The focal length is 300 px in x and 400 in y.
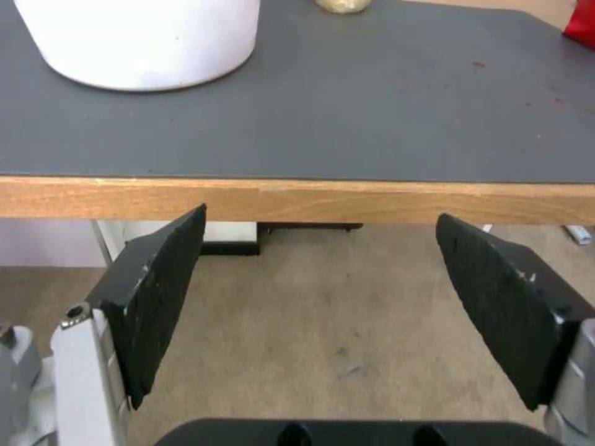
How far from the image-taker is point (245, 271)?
1093mm

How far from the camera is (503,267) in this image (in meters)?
0.090

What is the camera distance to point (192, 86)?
25.3 centimetres

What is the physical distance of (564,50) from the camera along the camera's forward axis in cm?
39.2

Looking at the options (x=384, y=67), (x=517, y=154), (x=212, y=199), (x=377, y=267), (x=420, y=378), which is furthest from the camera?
(x=377, y=267)

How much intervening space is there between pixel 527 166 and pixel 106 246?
1.145 meters

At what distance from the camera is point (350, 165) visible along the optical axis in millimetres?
207

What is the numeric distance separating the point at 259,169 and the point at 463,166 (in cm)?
14.5

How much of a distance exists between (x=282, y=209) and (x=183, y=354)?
82.0 cm

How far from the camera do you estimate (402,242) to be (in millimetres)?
1255

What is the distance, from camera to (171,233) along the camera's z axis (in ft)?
0.325

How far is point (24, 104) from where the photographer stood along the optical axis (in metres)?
0.218

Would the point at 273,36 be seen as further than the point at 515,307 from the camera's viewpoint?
Yes

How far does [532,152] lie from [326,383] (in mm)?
749

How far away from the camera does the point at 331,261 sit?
1155 millimetres

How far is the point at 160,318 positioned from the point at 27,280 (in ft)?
4.345

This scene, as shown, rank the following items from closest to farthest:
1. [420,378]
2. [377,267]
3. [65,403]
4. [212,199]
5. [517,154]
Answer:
[65,403] < [212,199] < [517,154] < [420,378] < [377,267]

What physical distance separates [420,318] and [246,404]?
1.996 feet

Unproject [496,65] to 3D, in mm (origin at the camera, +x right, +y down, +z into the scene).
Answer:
(228, -137, 342)

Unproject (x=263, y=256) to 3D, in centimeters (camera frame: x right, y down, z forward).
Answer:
(-12.4, 8.5, 114.6)

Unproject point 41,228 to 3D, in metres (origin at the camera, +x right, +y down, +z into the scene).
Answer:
(-0.866, 0.007, 1.018)

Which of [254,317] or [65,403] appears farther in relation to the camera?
[254,317]
